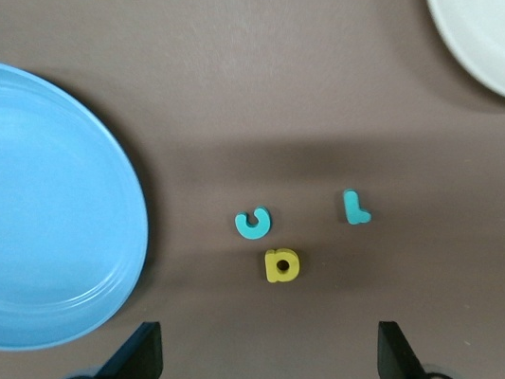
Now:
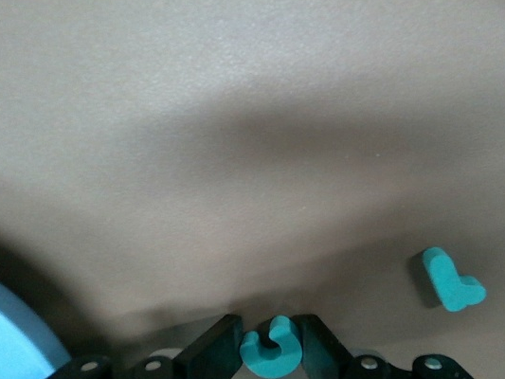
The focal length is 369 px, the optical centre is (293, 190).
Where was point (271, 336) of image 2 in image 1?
[255, 214]
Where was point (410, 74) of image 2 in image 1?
[358, 95]
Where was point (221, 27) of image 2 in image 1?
[272, 46]
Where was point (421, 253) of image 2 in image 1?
[343, 190]
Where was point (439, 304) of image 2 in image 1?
[345, 218]
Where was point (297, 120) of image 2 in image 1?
[297, 103]
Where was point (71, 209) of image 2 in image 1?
[163, 117]
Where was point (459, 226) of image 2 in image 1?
[365, 180]
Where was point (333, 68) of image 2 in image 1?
[321, 82]
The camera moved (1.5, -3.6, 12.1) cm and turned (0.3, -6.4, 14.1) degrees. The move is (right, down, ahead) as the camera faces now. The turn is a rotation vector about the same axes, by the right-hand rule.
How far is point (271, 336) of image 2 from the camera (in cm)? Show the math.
In image 1: (255, 214)
Lens distortion: small
With the camera's turn undone = (255, 214) rotated by (-0.3, 6.4, -14.1) degrees = (303, 219)
Shift in y = 219 - 336 = -117 px
Pixels from centre = 219 - 190 = 29 px
Depth = (focal length * move down - pixels from centre * move ahead) / shift = (369 * (-3.6) - 29 * 12.1) / (-117) = (-1328.4 - 350.9) / (-117) = -1679.3 / (-117) = 14.4 cm
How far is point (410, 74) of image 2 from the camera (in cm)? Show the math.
In image 1: (358, 95)
Lens distortion: small
With the camera's turn undone = (358, 95) rotated by (-0.3, 6.4, -14.1) degrees = (375, 77)
Shift in x = 375 - 410 = -35 px
Pixels from centre = 375 - 293 = 82 px
Depth = (focal length * move right - pixels from centre * move ahead) / shift = (369 * 1.5 - 82 * 12.1) / (-35) = (553.5 - 992.2) / (-35) = -438.7 / (-35) = 12.5 cm
